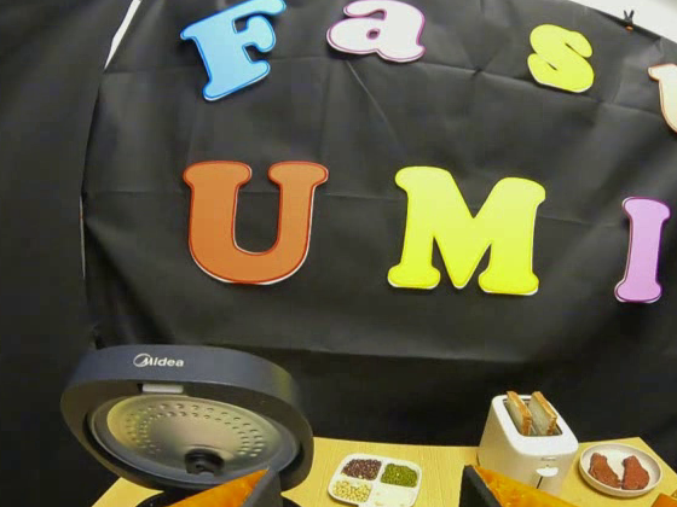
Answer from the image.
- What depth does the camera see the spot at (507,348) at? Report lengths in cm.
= 77.0
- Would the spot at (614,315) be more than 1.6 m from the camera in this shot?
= no
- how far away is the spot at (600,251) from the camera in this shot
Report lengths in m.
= 0.728
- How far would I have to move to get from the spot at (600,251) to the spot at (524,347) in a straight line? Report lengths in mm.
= 309
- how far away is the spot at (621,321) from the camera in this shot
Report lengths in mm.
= 701
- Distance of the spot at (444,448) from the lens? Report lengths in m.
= 0.639
